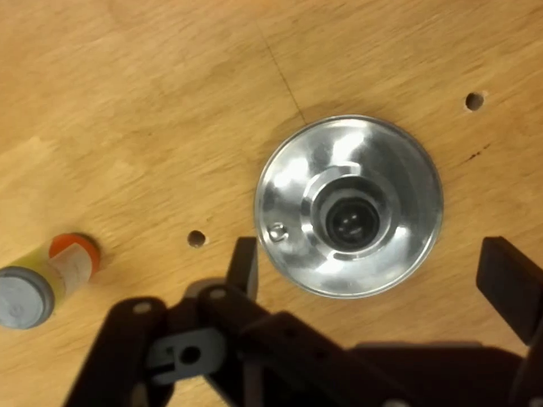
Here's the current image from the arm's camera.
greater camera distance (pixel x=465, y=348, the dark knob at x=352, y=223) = dark knob at x=352, y=223
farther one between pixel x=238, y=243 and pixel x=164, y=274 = pixel x=164, y=274
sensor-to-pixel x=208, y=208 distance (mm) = 217
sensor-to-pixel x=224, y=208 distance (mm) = 217
